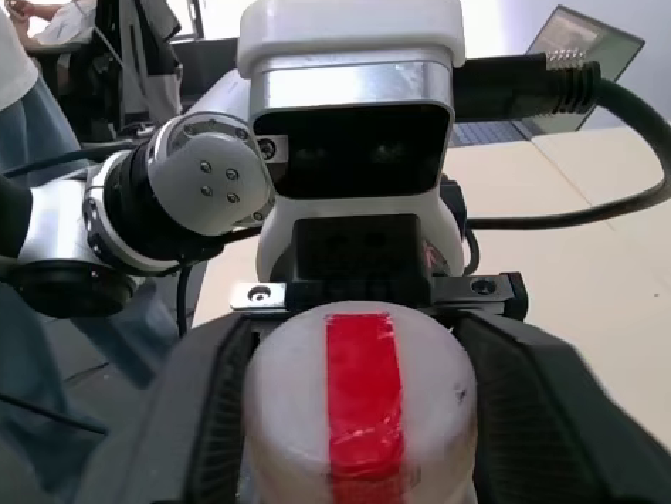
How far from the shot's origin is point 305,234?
151 millimetres

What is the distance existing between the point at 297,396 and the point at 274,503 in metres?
0.02

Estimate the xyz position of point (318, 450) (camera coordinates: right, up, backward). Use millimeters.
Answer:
(-2, -27, -75)

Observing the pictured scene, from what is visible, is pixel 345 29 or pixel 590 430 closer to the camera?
pixel 590 430

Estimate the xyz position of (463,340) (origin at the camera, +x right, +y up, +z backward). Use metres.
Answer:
(0.022, -0.016, -0.100)

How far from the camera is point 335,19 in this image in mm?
108

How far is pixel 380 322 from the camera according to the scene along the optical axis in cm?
9.2

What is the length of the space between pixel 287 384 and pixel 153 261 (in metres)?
0.24

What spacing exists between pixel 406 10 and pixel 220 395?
78 millimetres

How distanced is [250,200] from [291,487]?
0.19m

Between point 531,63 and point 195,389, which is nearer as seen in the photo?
point 195,389

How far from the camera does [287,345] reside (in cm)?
8.9

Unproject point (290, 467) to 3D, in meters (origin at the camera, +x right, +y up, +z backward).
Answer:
(-0.006, -0.030, -0.076)

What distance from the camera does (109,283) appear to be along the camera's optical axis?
1.022ft

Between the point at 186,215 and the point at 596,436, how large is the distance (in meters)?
0.23

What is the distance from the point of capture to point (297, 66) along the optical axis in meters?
0.11

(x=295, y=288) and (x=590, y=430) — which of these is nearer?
(x=590, y=430)

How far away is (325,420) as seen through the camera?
0.08 meters

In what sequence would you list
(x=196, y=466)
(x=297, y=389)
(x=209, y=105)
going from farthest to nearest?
(x=209, y=105) → (x=297, y=389) → (x=196, y=466)

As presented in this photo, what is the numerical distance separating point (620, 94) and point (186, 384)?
12.0cm

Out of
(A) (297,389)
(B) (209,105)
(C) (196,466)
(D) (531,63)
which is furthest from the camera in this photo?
(B) (209,105)

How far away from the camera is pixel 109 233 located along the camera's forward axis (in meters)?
0.29

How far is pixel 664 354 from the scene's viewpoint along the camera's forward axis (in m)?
0.41
